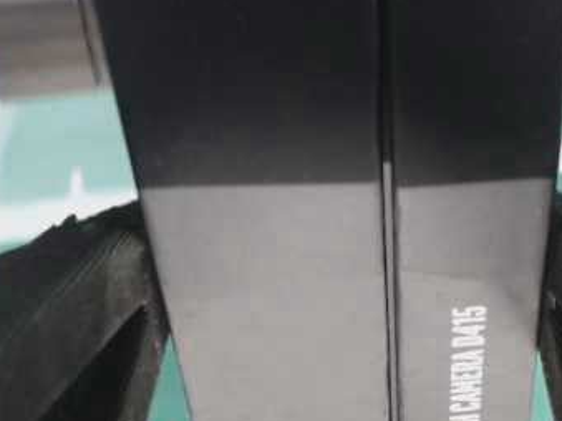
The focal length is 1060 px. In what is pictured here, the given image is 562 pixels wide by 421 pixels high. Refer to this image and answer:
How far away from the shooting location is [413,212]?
136mm

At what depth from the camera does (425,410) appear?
0.527 feet

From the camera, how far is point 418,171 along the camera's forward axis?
131mm

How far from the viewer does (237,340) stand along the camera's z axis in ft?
0.50

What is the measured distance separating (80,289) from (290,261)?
2.8 centimetres

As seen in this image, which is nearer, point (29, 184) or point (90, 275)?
point (90, 275)

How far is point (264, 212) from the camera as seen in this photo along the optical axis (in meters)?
0.14

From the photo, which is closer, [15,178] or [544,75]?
[544,75]

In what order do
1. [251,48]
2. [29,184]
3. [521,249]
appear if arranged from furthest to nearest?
[29,184] → [521,249] → [251,48]

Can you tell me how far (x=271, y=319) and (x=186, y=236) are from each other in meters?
0.02

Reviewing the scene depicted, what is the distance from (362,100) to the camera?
0.12 m

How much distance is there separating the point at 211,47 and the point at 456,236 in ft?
0.14

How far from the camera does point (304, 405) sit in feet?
0.53

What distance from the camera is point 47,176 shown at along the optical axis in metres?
0.31

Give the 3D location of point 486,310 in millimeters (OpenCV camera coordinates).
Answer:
(29, 14, 147)

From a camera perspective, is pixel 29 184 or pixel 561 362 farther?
pixel 29 184

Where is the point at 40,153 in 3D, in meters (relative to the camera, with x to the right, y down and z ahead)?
(-0.071, -0.017, 0.316)

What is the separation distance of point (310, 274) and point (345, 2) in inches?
1.65

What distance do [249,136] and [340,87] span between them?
13 millimetres

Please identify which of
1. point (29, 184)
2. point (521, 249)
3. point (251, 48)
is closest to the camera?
point (251, 48)

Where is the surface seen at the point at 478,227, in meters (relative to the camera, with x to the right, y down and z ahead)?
(0.026, 0.002, 0.138)

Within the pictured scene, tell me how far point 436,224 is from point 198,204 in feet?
0.10

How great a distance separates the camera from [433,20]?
117mm
